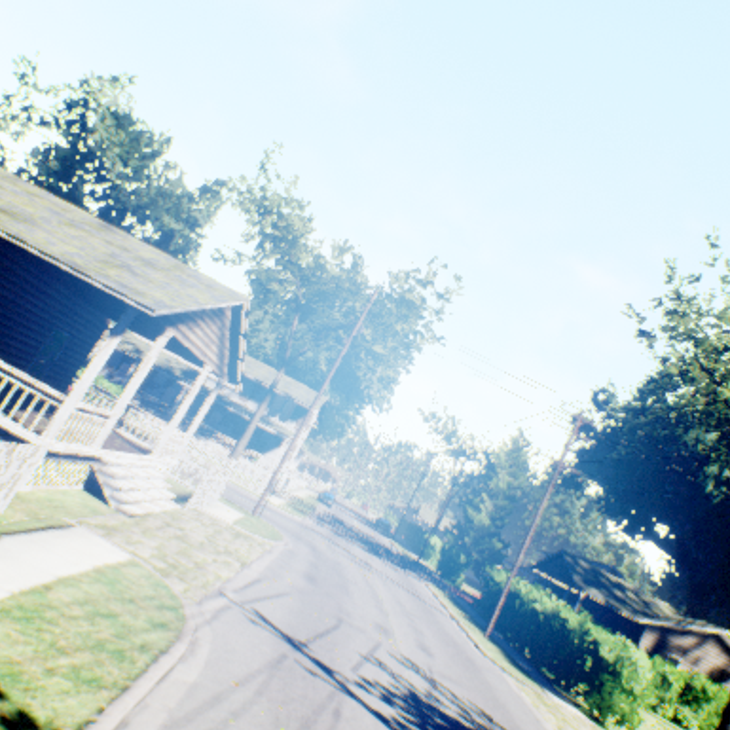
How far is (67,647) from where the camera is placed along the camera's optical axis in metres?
7.23

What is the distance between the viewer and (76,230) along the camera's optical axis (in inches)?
640

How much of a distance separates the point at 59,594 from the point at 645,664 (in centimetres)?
2132

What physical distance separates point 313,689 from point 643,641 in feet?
133

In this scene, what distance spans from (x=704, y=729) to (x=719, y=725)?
3760 mm

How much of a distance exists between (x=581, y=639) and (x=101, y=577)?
21252 mm

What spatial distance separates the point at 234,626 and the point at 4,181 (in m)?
14.5

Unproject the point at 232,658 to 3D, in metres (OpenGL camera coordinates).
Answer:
(-2.07, -4.62, -9.85)

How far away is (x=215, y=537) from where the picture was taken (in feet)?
59.9

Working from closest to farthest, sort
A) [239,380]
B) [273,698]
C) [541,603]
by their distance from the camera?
[273,698]
[239,380]
[541,603]

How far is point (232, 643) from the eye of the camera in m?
10.4

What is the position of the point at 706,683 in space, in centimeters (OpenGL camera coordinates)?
(2037, -1890, -3633)

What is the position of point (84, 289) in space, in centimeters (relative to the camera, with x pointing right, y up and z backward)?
(-770, 211, -1689)

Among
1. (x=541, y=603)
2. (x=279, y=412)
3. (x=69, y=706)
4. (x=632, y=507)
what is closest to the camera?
(x=69, y=706)

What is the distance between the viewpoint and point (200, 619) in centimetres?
1082

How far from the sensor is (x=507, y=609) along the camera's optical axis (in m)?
34.7

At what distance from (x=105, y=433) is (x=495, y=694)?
12.9 m

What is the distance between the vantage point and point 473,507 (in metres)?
72.3

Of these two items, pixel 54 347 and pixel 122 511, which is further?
pixel 54 347

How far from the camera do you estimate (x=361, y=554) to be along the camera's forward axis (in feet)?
122

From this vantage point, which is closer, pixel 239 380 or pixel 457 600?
pixel 239 380

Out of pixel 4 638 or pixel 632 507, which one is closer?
pixel 4 638

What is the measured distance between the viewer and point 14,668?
20.6 ft
